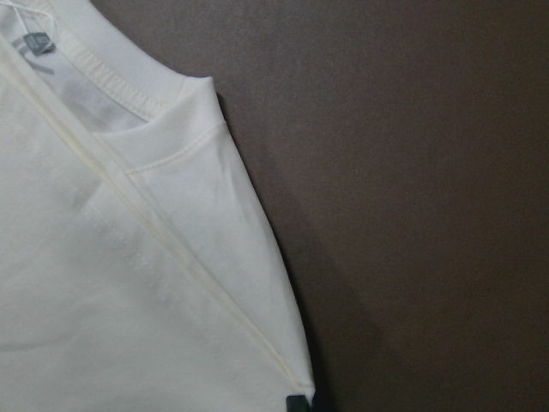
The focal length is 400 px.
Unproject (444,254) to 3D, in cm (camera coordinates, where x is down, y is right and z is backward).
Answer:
(2.1, 7.0, -16.5)

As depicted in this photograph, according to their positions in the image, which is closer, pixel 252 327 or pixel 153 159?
pixel 252 327

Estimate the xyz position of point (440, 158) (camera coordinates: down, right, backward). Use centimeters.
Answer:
(-2.0, 7.0, -17.0)

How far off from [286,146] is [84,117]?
0.103 meters

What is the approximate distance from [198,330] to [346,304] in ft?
0.216

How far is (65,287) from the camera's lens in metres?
0.188

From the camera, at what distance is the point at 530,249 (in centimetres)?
16.0

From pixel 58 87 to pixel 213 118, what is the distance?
0.278ft

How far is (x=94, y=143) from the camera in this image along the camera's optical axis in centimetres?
19.4

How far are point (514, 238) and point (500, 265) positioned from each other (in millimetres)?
13

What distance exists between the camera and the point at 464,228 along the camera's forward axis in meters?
0.165

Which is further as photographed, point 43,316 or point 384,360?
point 43,316

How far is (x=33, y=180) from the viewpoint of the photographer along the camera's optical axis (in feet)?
0.642

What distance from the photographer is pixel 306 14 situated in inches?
7.36

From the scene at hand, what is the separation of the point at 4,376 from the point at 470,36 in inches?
10.44

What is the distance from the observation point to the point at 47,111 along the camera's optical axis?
200 mm

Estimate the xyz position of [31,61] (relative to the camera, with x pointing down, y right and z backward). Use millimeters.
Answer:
(-74, -127, -205)

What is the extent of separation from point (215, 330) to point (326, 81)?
0.400 ft

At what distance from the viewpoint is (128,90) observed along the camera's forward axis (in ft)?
0.642

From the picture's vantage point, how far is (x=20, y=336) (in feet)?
0.619

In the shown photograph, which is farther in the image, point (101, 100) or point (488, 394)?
point (101, 100)
